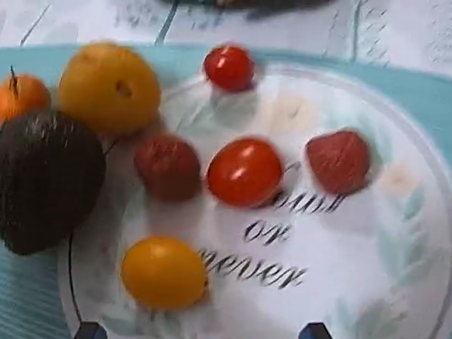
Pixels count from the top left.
When the dark avocado is moved to the small yellow fruit near (161, 270), does it go right or left in the photo? -> right
I need to know whether the small yellow fruit near (161, 270) is too wide for fingers that open to 80 mm. Is it? True or false? -> False.
Is the dark avocado down or up from the small yellow fruit near (161, 270) as it appears in the image? -> up
